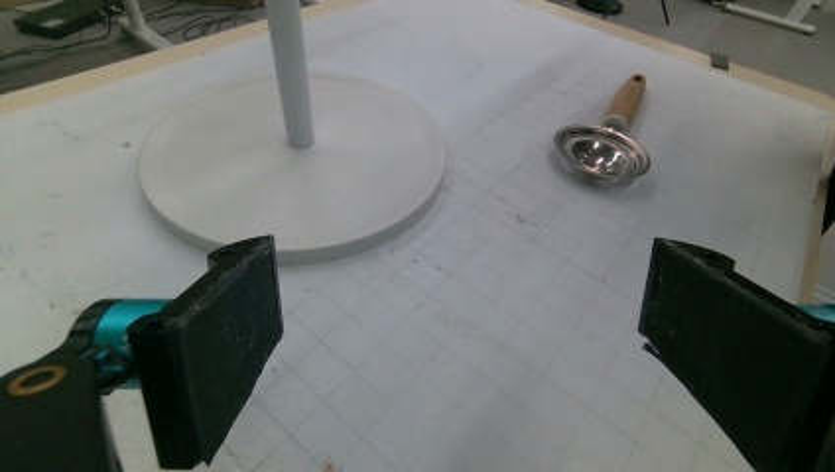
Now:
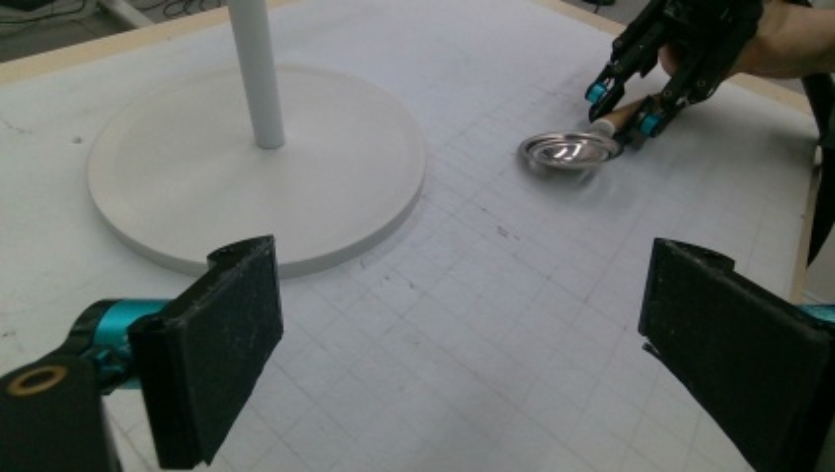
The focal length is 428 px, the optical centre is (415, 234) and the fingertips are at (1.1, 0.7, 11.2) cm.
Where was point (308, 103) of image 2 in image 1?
[335, 106]
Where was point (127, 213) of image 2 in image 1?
[176, 206]
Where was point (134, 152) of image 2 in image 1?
[179, 153]
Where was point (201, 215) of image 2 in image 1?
[242, 207]
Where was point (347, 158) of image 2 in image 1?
[373, 155]
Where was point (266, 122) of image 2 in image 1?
[299, 124]
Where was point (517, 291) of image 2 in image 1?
[537, 271]
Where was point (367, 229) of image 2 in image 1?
[393, 218]
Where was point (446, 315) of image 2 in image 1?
[471, 293]
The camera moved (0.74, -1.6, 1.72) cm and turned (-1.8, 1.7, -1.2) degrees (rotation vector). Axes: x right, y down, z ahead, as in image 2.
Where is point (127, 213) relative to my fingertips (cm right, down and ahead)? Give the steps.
In image 1: (176, 206)
Lens distortion: small
With the camera's turn undone = (176, 206) rotated by (1.8, -1.7, 1.2) degrees = (159, 187)
Parallax in x = 159 - 127 = 32 px
Pixels from centre = 159 - 415 = -256 px
Depth = (focal length · move right - pixels from centre · move ahead) / parallax = (428 · 0.74 - (-256) · 1.72) / 32 = (316.72 - (-440.32)) / 32 = 757.04 / 32 = 23.7 cm
Right of the camera ≈ -16.2 cm
Down from the camera ≈ -1.2 cm
Offset = (right, down, depth) - fingertips = (-16.2, -1.2, 23.7) - (1.1, 0.7, 11.2) = (-17.3, -1.9, 12.5) cm
Between the fingers? no
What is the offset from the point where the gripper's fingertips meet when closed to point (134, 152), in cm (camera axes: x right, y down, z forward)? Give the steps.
In image 1: (179, 153)
Lens distortion: small
With the camera's turn undone = (179, 153) rotated by (1.8, -1.7, 1.2) degrees = (162, 132)
Parallax in x = 162 - 134 = 28 px
Pixels from centre = 162 - 415 = -253 px
Depth = (focal length · move right - pixels from centre · move ahead) / parallax = (428 · 0.74 - (-253) · 1.72) / 28 = (316.72 - (-435.16)) / 28 = 751.88 / 28 = 26.9 cm
Right of the camera = (x - centre x) · depth / focal length = (134 - 415) · 26.9 / 428 = -17.7 cm
Down from the camera = (y - centre y) · depth / focal length = (152 - 234) · 26.9 / 428 = -5.2 cm
Offset = (right, down, depth) - fingertips = (-17.7, -5.2, 26.9) - (1.1, 0.7, 11.2) = (-18.8, -5.9, 15.7) cm
Between the fingers? no
